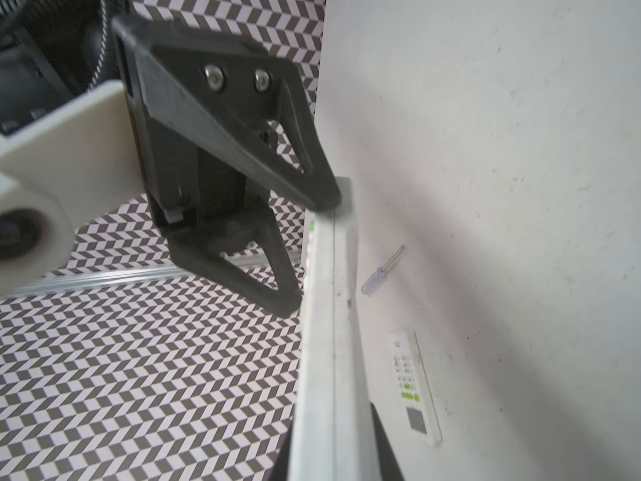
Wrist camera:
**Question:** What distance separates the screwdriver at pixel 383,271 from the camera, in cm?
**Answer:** roughly 42.1 cm

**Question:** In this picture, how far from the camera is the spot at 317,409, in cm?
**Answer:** roughly 6.3 cm

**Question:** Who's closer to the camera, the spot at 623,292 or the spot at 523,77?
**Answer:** the spot at 623,292

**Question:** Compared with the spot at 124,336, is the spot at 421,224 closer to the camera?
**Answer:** yes

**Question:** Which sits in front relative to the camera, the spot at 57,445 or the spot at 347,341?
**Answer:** the spot at 347,341

